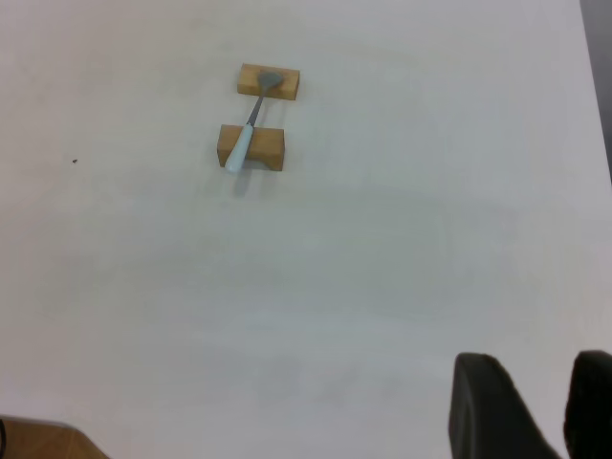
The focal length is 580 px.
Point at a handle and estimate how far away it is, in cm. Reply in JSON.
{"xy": [234, 162], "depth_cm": 51.5}
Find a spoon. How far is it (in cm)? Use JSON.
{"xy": [269, 80], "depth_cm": 57.8}
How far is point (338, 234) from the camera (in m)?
0.517
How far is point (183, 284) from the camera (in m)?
0.490
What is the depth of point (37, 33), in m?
0.614
